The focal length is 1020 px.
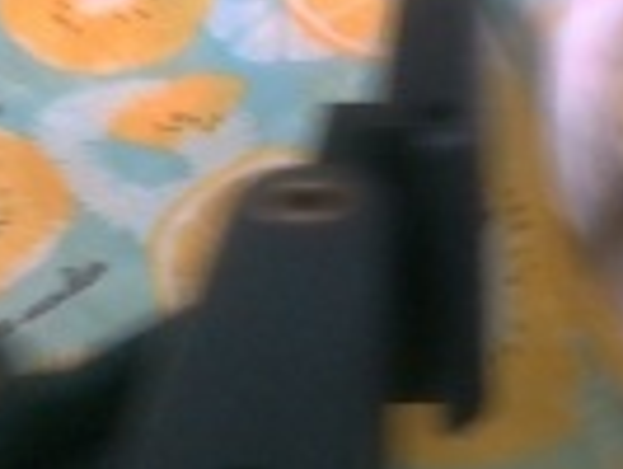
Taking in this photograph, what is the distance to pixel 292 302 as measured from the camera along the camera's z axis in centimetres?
7.1

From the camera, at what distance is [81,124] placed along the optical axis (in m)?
0.227

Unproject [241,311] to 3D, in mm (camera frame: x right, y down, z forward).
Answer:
(-4, 5, 70)

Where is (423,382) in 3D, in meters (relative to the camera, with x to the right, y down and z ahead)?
(0.010, 0.013, 0.092)

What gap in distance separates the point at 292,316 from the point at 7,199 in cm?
15.6

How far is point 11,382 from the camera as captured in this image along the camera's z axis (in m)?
0.070

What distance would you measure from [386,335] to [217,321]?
0.037 ft

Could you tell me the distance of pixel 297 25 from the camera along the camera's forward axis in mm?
246

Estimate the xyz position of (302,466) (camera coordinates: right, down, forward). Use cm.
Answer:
(0.0, 1.3, 5.7)

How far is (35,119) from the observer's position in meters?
0.226

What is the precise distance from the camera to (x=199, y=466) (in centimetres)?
5.8

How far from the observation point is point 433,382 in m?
0.092

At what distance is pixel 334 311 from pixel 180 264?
0.468ft

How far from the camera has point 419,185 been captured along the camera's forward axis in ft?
0.282

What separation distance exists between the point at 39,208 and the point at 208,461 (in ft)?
0.534

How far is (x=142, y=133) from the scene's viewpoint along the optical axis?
0.227 meters
